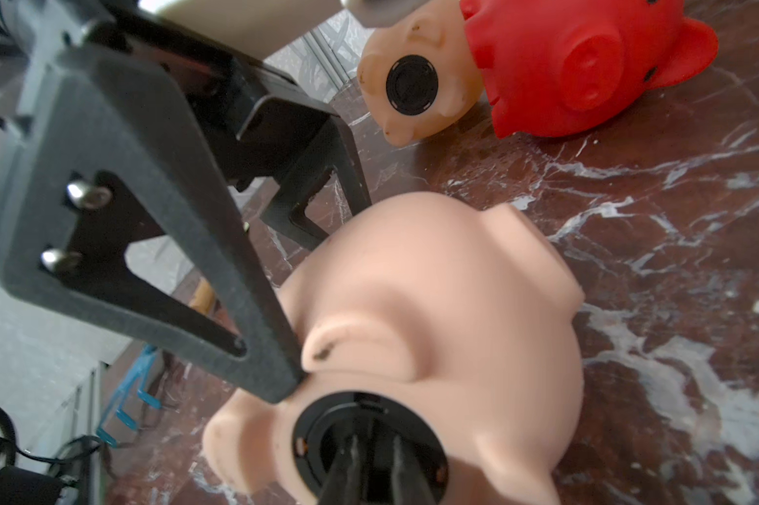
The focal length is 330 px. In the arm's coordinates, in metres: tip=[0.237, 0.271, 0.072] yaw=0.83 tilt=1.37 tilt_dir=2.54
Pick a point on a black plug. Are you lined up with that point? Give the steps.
Black plug: at (310, 439)
Going straight down, the gripper lands at: (374, 450)
Offset right in the picture ≈ -0.012 m
Offset up in the picture ≈ 0.001 m
Picture right, in the arm's axes = (cos(yaw), sin(yaw)) = (cos(0.83), sin(0.83)) = (0.675, 0.738)
Picture up, in the arm's axes = (-sin(yaw), cos(yaw)) = (-0.738, 0.675)
Move = offset right · picture right + offset up · picture up = -0.012 · (0.675, 0.738) + 0.001 · (-0.738, 0.675) = (-0.009, -0.008) m
Target = tip + move = (0.237, 0.271) + (-0.009, -0.008) = (0.228, 0.263) m
Distance to move = √((-0.009)² + (-0.008)²) = 0.012 m
Lined up (within 0.02 m)? 0.012 < 0.02, so yes
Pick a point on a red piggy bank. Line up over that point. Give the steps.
Red piggy bank: at (575, 52)
Going straight down, the gripper lands at: (374, 450)
Offset right in the picture ≈ 0.119 m
Offset up in the picture ≈ 0.144 m
Picture right, in the arm's axes = (cos(yaw), sin(yaw)) = (cos(0.83), sin(0.83)) = (0.675, 0.738)
Picture up, in the arm's axes = (-sin(yaw), cos(yaw)) = (-0.738, 0.675)
Move = offset right · picture right + offset up · picture up = 0.119 · (0.675, 0.738) + 0.144 · (-0.738, 0.675) = (-0.026, 0.185) m
Target = tip + move = (0.237, 0.271) + (-0.026, 0.185) = (0.211, 0.456) m
Distance to move = √((-0.026)² + 0.185²) = 0.187 m
Lined up to begin with (within 0.02 m)? 0.187 ≥ 0.02, so no
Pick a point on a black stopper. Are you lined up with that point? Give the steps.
Black stopper: at (411, 84)
Going straight down, the gripper lands at: (374, 450)
Offset right in the picture ≈ 0.039 m
Offset up in the picture ≈ 0.266 m
Picture right, in the arm's axes = (cos(yaw), sin(yaw)) = (cos(0.83), sin(0.83)) = (0.675, 0.738)
Picture up, in the arm's axes = (-sin(yaw), cos(yaw)) = (-0.738, 0.675)
Move = offset right · picture right + offset up · picture up = 0.039 · (0.675, 0.738) + 0.266 · (-0.738, 0.675) = (-0.170, 0.208) m
Target = tip + move = (0.237, 0.271) + (-0.170, 0.208) = (0.067, 0.479) m
Distance to move = √((-0.170)² + 0.208²) = 0.269 m
Lined up (within 0.02 m)? 0.269 ≥ 0.02, so no
